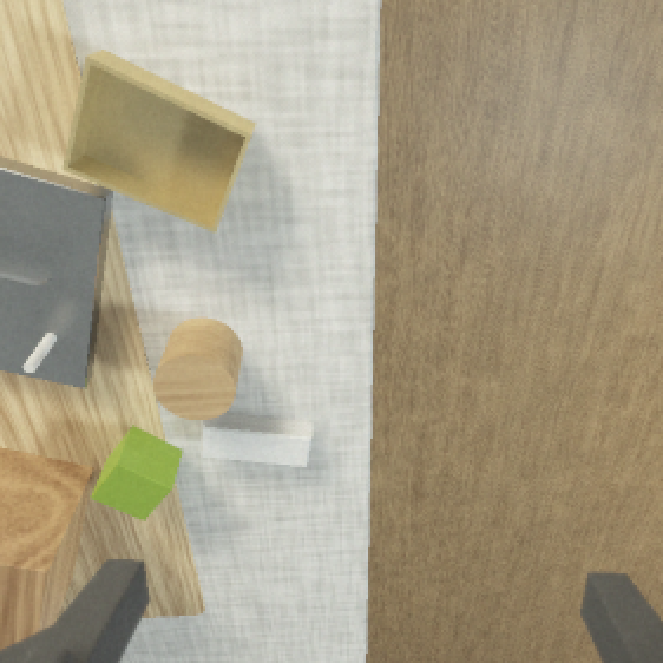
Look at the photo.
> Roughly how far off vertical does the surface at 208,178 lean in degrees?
90 deg
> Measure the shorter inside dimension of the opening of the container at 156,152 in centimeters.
4 cm
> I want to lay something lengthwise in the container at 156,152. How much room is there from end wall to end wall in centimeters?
6 cm
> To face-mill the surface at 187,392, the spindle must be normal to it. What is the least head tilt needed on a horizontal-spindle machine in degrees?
90 deg
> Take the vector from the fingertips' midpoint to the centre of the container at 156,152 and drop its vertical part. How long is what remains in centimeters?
9 cm
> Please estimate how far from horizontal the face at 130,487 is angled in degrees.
1 deg
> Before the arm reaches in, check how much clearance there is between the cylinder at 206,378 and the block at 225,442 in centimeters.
2 cm
